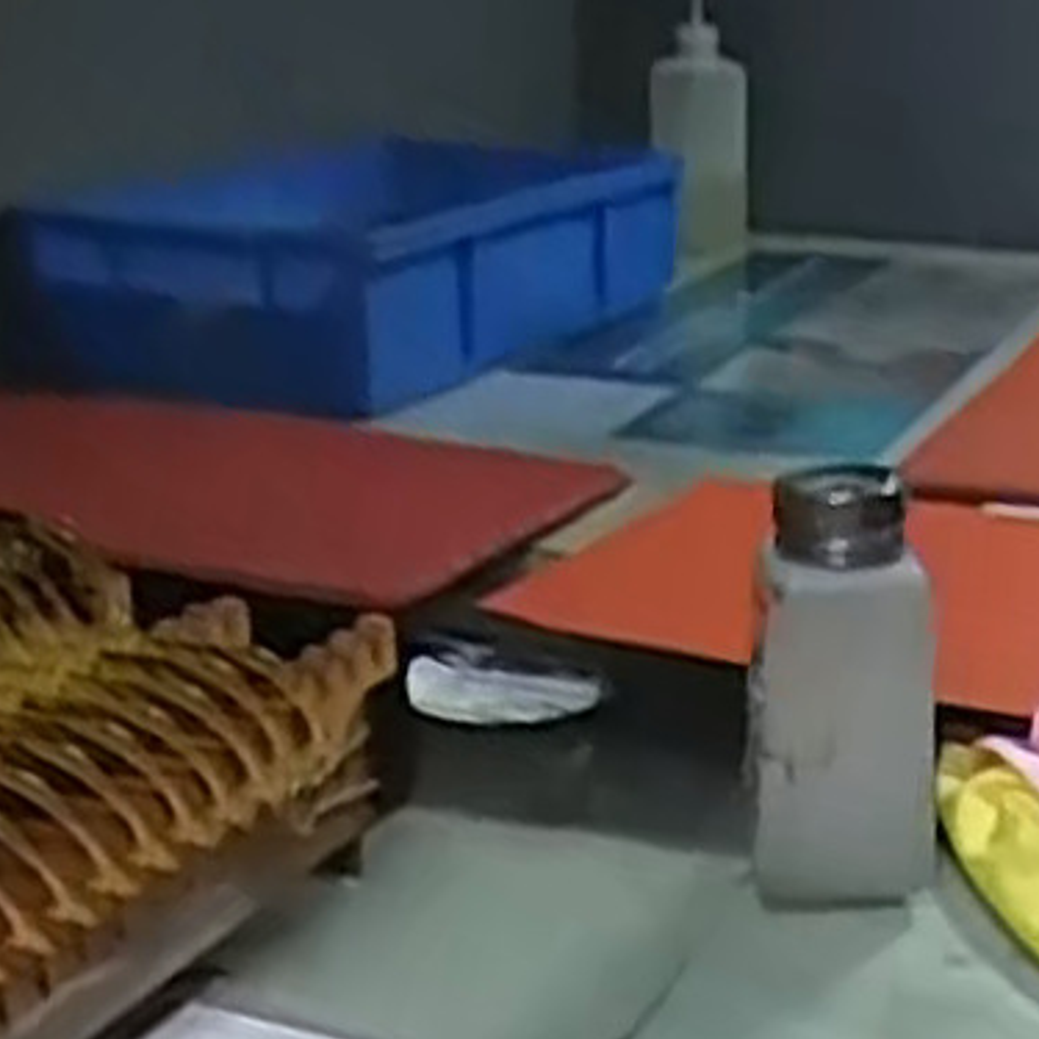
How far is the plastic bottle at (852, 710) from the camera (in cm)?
59.9
